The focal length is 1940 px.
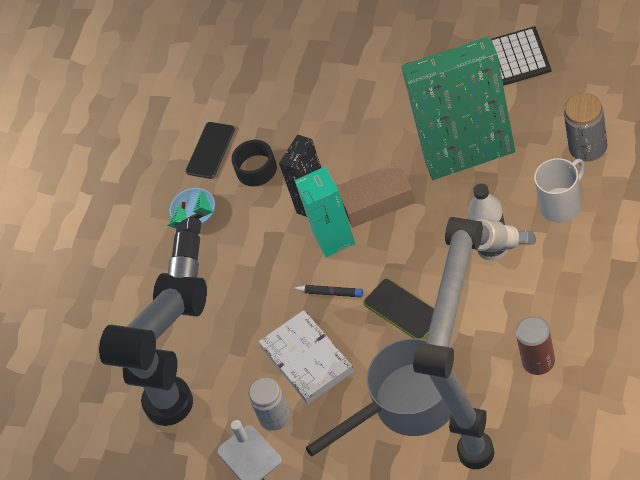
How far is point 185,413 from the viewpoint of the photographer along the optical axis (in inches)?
154.49

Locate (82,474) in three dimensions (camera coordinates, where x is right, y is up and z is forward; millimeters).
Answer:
(-478, -472, 3908)

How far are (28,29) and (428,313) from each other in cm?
130.2

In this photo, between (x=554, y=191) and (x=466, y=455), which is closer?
(x=466, y=455)

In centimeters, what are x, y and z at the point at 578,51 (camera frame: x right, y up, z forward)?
(56.8, 41.4, 426.4)

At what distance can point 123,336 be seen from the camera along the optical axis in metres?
3.69

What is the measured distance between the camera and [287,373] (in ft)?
12.85

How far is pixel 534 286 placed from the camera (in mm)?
3951

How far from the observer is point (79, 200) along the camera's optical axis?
4.30 m

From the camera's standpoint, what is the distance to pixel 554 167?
4008 millimetres

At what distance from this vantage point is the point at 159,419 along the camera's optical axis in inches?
153.91

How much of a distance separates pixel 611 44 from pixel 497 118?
39.1 cm

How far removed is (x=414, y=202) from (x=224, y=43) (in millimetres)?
664

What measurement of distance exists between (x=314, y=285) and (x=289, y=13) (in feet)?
2.52

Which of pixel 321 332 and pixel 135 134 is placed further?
pixel 135 134

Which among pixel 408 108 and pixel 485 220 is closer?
pixel 485 220

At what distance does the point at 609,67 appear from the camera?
13.856ft
